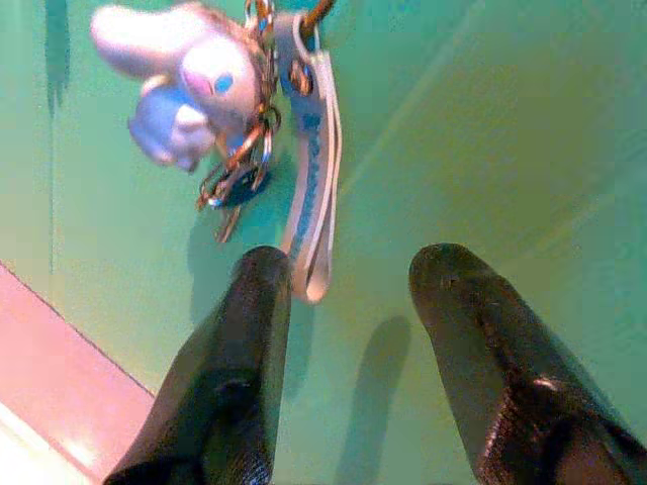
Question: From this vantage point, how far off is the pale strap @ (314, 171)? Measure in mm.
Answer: 113 mm

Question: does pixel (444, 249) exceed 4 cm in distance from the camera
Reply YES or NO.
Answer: YES

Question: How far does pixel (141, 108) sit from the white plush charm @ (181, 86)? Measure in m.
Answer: 0.013 m

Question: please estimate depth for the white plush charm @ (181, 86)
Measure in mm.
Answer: 95 mm

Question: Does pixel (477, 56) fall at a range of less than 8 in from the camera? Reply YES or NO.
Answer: YES

